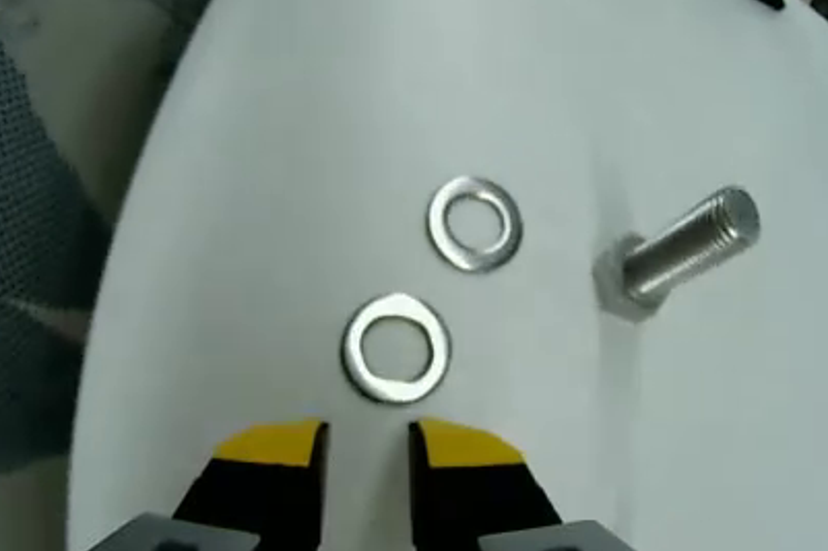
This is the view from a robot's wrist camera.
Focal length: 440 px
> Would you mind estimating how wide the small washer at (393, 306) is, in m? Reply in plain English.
The breadth of the small washer at (393, 306) is about 0.03 m.
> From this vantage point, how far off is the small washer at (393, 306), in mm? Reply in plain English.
The small washer at (393, 306) has a depth from the camera of 140 mm.
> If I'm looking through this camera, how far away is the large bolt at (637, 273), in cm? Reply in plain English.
Seen from the camera, the large bolt at (637, 273) lies at a depth of 13 cm.
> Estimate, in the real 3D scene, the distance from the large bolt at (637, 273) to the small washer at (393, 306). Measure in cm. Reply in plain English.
Between the large bolt at (637, 273) and the small washer at (393, 306), the distance is 9 cm.
